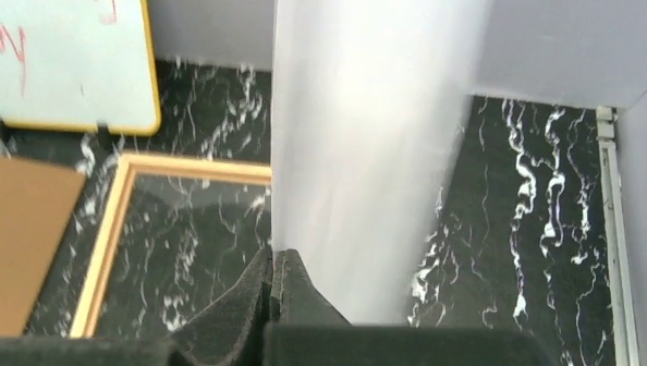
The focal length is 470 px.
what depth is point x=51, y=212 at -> About 614 mm
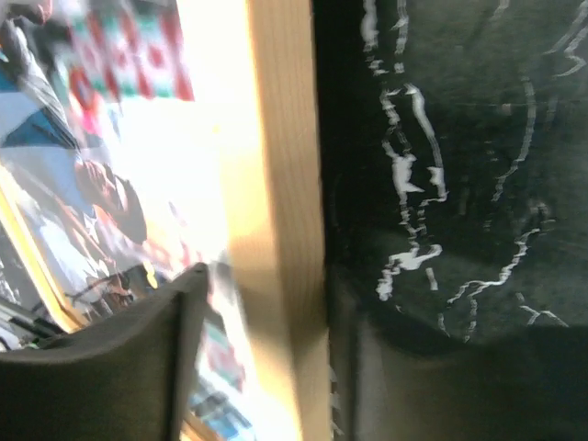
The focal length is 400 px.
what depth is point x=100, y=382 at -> About 58 mm
